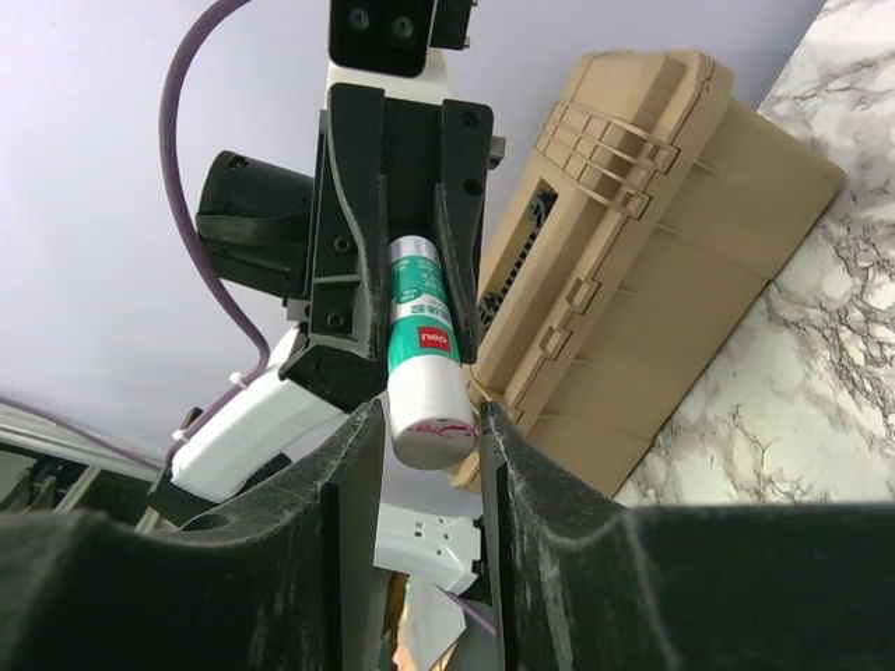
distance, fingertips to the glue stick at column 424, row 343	0.02 m
